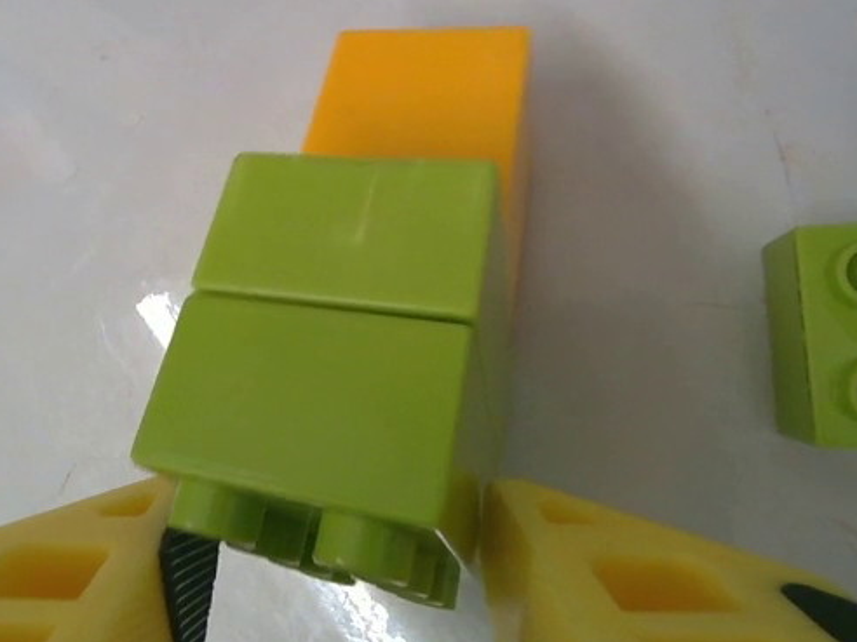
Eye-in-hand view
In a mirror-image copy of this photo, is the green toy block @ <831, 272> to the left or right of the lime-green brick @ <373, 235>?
left
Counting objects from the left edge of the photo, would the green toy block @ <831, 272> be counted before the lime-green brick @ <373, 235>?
no
